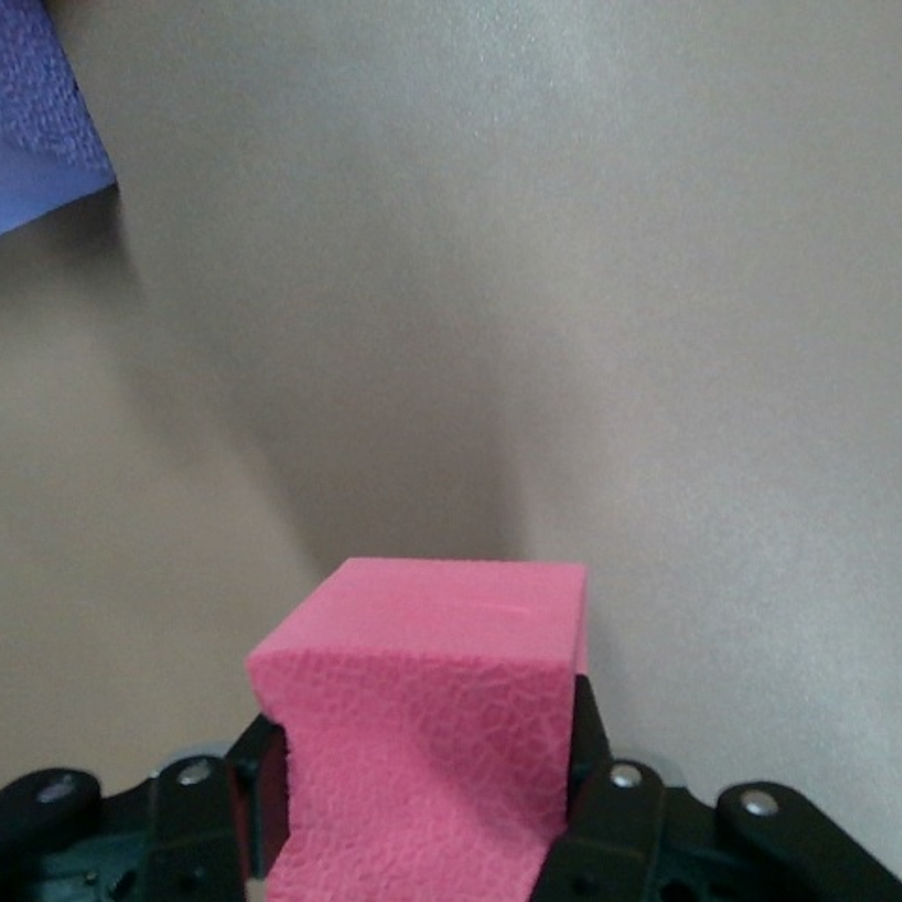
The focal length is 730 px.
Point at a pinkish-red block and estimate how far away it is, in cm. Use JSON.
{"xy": [416, 681], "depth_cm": 12.3}
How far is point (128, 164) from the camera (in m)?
0.230
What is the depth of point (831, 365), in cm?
21.1
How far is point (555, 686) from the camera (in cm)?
11.9
